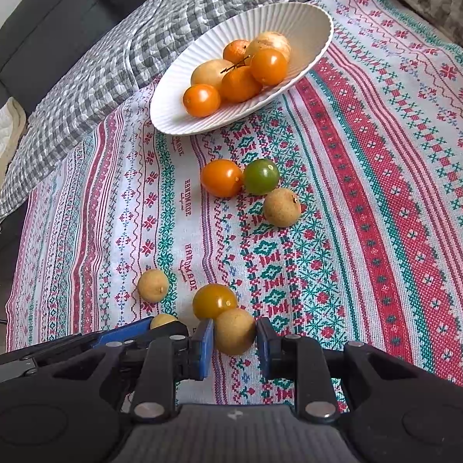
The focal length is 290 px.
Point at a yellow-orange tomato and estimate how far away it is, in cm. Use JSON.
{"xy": [215, 300], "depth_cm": 18.2}
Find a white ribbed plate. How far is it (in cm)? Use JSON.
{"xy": [298, 20], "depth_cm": 22.0}
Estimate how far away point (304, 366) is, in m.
0.078
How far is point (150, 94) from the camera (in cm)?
36.6
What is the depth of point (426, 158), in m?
0.150
